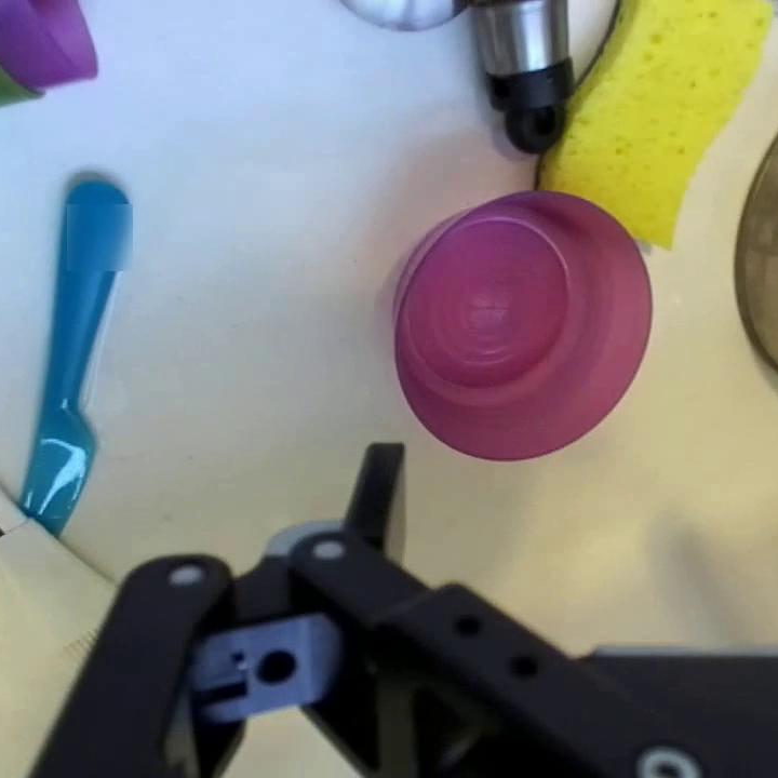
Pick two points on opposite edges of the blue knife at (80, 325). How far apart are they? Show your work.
Physical span ~ 14.8 cm
Edges: (50, 532), (102, 180)
Span in pixels = sqrt((102 - 50)**2 + (532 - 180)**2) = 356 px
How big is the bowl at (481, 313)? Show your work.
Physical span ~ 11.8 cm
Edges: (522, 191), (522, 459)
Span in pixels = 459 - 191 = 268 px
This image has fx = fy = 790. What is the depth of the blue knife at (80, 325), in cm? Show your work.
Distance from the camera = focal length * physical span / span in pixels = 790 * 14.8 / 356 = 32.8 cm
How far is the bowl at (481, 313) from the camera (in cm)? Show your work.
Distance from the camera = focal length * physical span / span in pixels = 790 * 11.8 / 268 = 34.8 cm
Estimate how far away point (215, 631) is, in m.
0.101
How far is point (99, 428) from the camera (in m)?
0.327
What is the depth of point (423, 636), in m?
0.089
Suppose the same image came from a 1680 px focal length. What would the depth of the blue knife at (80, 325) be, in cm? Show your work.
Distance from the camera = focal length * physical span / span in pixels = 1680 * 14.8 / 356 = 69.8 cm
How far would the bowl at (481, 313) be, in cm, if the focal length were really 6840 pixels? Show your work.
Distance from the camera = focal length * physical span / span in pixels = 6840 * 11.8 / 268 = 301.2 cm
